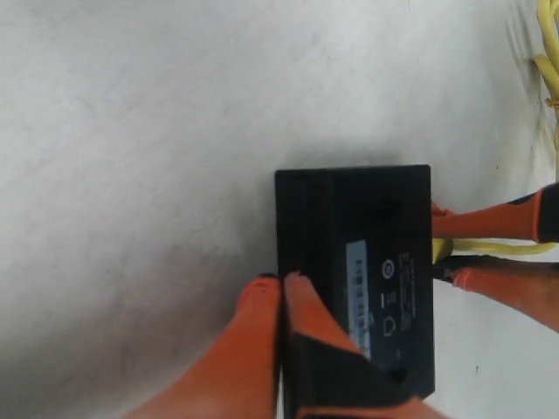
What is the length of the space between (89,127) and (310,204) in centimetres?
5.9

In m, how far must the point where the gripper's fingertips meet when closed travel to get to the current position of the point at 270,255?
0.017

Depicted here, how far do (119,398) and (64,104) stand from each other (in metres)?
0.068

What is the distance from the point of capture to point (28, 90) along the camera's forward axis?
88 millimetres

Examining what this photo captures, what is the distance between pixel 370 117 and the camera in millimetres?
163

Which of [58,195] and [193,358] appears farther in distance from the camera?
[193,358]

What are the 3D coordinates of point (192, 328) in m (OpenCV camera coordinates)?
(-0.023, 0.037, 0.114)

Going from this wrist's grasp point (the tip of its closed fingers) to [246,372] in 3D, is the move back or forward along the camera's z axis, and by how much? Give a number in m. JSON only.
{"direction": "back", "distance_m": 0.048}

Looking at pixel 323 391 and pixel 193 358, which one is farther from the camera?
pixel 193 358

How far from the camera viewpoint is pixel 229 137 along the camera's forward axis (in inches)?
4.74

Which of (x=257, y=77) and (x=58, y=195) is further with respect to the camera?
(x=257, y=77)

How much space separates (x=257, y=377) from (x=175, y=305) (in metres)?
0.047

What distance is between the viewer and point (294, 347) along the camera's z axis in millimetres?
82

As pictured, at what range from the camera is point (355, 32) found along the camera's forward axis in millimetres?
156

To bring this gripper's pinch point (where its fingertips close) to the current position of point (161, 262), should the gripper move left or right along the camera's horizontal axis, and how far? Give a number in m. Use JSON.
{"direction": "left", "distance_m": 0.031}

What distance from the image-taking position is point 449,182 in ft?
0.670

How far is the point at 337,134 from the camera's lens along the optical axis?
15.1cm

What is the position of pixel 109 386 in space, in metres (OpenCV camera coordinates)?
(-0.039, 0.045, 0.100)

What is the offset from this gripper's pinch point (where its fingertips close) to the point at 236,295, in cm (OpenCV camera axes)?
(-1.4, -0.2, 0.3)

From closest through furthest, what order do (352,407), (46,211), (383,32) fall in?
(352,407)
(46,211)
(383,32)

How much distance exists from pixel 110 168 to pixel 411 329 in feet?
0.340

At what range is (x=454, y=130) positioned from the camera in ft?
0.677

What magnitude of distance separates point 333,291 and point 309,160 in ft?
0.150

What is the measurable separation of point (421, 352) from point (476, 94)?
0.456ft

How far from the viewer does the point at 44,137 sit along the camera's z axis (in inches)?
3.55

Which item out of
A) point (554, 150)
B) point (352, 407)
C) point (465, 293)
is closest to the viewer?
point (352, 407)

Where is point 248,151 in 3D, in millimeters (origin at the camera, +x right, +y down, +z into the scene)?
(-9, -11, 125)
